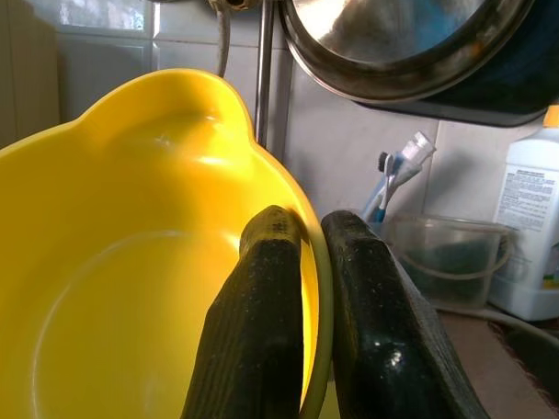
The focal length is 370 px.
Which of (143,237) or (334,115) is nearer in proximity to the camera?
(143,237)

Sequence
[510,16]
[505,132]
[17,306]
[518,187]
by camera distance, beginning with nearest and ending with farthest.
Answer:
[17,306], [510,16], [518,187], [505,132]

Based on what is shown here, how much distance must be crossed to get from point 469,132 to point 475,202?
0.088m

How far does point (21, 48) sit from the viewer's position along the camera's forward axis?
411 mm

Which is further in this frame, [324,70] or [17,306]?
[324,70]

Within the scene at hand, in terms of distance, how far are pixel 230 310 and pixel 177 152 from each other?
9.2 cm

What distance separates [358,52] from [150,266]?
340 mm

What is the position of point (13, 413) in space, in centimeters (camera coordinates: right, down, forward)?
(-8.4, 6.4, 11.7)

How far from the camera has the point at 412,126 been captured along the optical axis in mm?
462

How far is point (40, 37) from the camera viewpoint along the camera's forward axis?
1.446ft

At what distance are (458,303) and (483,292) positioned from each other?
28 mm

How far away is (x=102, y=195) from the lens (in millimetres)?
135

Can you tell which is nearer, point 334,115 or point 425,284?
point 425,284

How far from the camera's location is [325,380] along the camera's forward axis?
0.223ft

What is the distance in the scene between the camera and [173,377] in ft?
0.403

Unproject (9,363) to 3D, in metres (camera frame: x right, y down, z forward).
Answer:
(-0.089, 0.051, 0.123)

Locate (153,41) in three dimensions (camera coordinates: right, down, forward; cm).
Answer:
(-16.8, -22.3, 48.7)

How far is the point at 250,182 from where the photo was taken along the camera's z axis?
5.16 inches

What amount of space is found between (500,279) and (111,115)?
428 mm

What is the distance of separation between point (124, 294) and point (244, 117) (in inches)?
3.11

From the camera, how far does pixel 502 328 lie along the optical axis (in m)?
0.384

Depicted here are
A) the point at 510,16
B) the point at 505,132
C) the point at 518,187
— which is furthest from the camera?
the point at 505,132

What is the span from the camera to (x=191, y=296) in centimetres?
13.4
